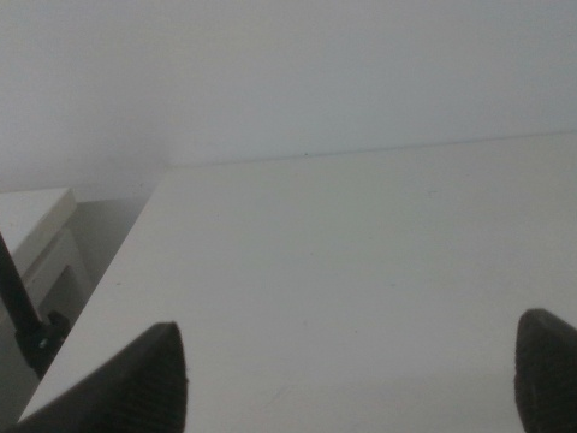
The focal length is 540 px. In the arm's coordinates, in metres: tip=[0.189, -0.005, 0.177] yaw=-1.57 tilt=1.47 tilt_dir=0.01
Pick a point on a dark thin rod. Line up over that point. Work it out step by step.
Dark thin rod: pixel (1, 277)
Spot straight below the gripper: below the image
Gap right in the image ≈ -0.279 m
Gap up in the image ≈ 0.271 m
Image right, in the arm's axes = (cos(yaw), sin(yaw)) = (cos(-1.57), sin(-1.57)) = (0.001, -1.000)
Image up, in the arm's axes = (-sin(yaw), cos(yaw)) = (1.000, 0.001)
Move = gap right × image right + gap up × image up = -0.279 × (0.001, -1.000) + 0.271 × (1.000, 0.001) = (0.271, 0.279) m
New position = tip + move = (0.189, -0.005) + (0.271, 0.279) = (0.460, 0.274) m
Distance to move = √(0.271² + 0.279²) = 0.389 m
Lined up before moving (within 0.02 m)? 0.389 ≥ 0.02, so no
